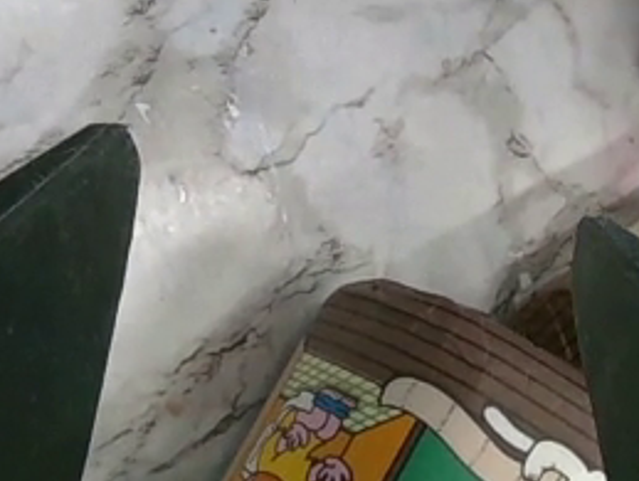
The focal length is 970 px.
### Out of the spot at pixel (109, 319) and the spot at pixel (408, 191), which is closer in?
Pretty sure it's the spot at pixel (109, 319).

### distance camera the spot at pixel (144, 45)
(in centimeters)
About 26.1 centimeters.

### I'd like the distance from the camera to the spot at pixel (181, 151). (in centimeters)
The spot at pixel (181, 151) sits about 27.2 centimeters away.

